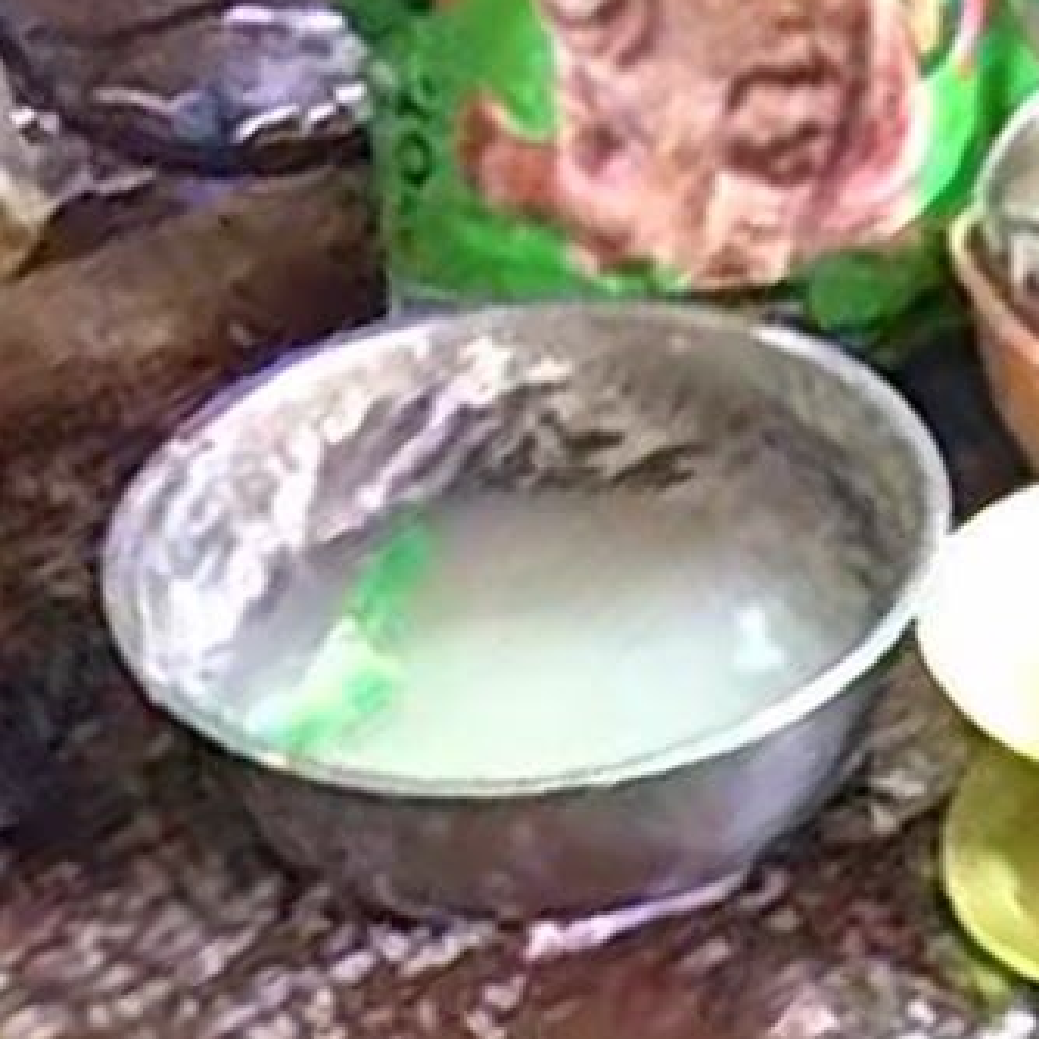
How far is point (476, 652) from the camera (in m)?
1.125
